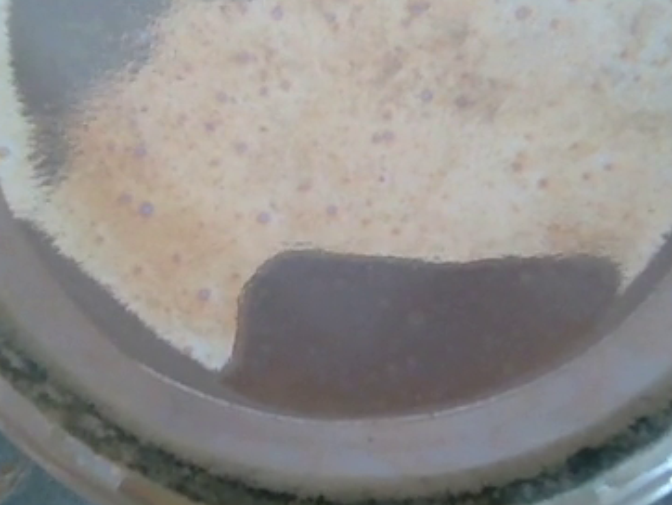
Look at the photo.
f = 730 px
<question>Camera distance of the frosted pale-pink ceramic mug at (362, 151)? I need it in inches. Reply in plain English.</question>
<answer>Seen from the camera, the frosted pale-pink ceramic mug at (362, 151) lies at a depth of 2.2 in.</answer>
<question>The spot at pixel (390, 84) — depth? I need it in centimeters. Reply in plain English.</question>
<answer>In this image, the depth of the spot at pixel (390, 84) is roughly 5.6 cm.</answer>
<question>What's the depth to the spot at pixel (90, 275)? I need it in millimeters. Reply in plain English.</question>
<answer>The spot at pixel (90, 275) is at a depth of 55 mm.</answer>
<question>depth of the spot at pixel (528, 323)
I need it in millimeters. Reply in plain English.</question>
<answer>From the lens, the spot at pixel (528, 323) is about 56 mm away.</answer>
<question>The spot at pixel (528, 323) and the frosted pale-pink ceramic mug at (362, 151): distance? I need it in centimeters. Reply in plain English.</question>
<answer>The direct distance between the spot at pixel (528, 323) and the frosted pale-pink ceramic mug at (362, 151) works out to 1.8 cm.</answer>
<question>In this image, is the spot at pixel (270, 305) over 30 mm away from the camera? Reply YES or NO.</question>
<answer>YES</answer>
